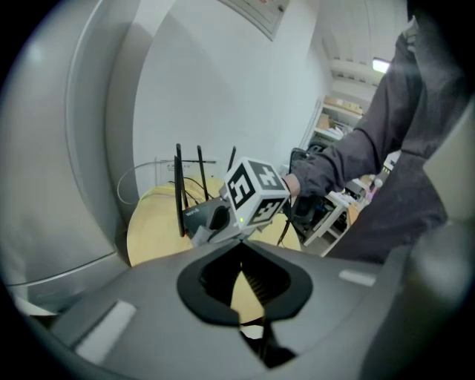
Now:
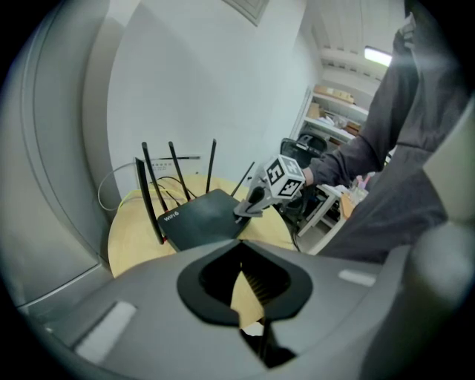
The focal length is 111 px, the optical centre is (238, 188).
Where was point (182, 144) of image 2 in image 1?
[201, 148]
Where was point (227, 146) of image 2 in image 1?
[241, 153]
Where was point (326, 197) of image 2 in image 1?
[334, 207]
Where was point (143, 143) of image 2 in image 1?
[178, 144]
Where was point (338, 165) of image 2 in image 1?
moved
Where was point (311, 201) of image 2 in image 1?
[318, 211]
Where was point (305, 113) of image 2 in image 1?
[315, 123]
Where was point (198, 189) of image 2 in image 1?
[214, 191]
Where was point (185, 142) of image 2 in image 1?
[203, 147]
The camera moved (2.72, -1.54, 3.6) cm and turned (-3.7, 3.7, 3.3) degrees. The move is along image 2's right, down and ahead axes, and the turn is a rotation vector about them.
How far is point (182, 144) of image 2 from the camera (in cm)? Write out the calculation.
Same point in image 1: (201, 148)
Lens distortion: too large to triangulate
Depth ≈ 46.3 cm
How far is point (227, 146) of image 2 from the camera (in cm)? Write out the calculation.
Same point in image 1: (241, 153)
Lens distortion: small
With the camera's turn undone = (241, 153) rotated by (3.7, -3.7, -3.3) degrees = (232, 145)
Disparity in x = 232 − 227 = 5 px, too small to triangulate
Depth ≈ 67.0 cm
